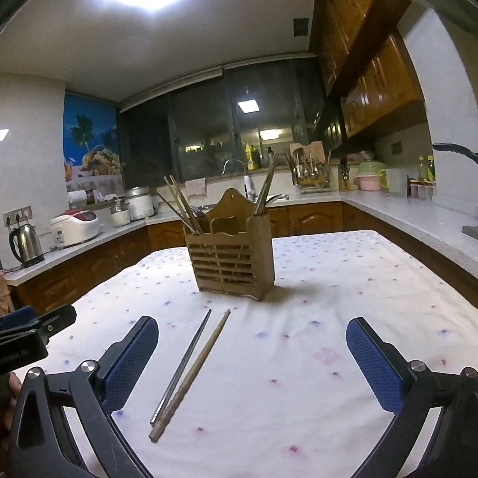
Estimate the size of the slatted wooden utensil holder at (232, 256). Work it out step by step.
Actual size ~ 18.6 cm
Edge pixels: (224, 193), (233, 294)
Size in pixels = sqrt((233 - 224)**2 + (294 - 193)**2) = 101 px
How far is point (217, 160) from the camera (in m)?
2.052
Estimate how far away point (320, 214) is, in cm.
136.3
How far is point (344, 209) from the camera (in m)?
1.270
